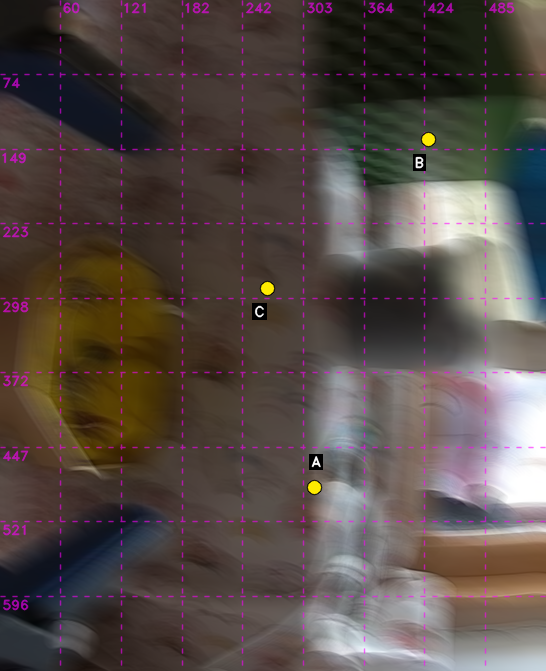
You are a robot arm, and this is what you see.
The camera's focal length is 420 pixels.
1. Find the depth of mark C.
25.0 cm.
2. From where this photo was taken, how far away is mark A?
22.8 cm.
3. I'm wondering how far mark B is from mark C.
15.0 cm.
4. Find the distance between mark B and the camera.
24.4 cm.
